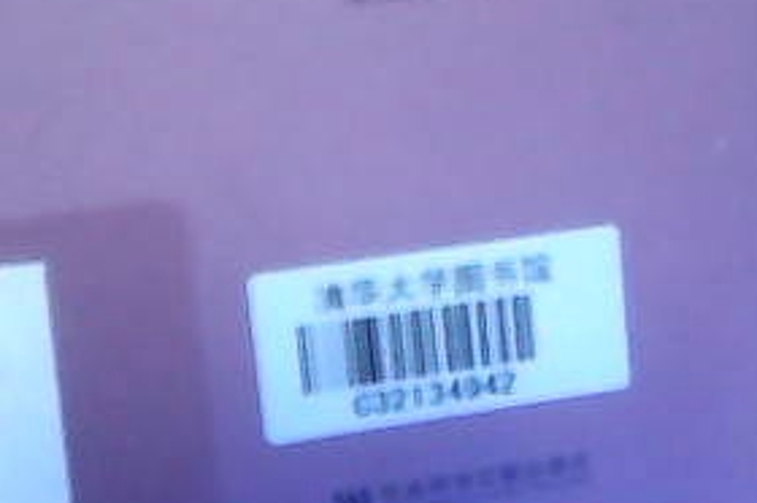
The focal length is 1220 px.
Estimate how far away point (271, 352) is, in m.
0.122
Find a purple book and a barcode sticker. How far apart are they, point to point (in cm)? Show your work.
Purple book: at (333, 31), depth ≈ 12.2 cm
Barcode sticker: at (393, 342), depth ≈ 12.4 cm
Gap across the image ≈ 3.2 cm
Depth gap = 12.4 - 12.2 = 0.2 cm
Total distance = sqrt(gap across the image^2 + depth gap^2) = sqrt(3.2^2 + 0.2^2) = 3.2 cm
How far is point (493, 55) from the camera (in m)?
0.124
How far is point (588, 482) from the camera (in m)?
0.127
